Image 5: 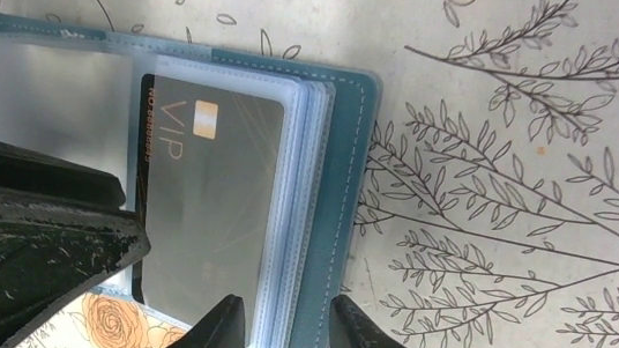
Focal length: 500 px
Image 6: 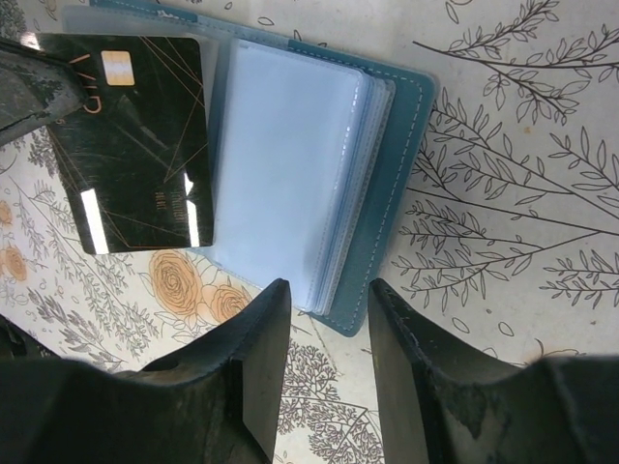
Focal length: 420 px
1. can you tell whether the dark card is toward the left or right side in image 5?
left
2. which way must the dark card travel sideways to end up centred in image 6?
right
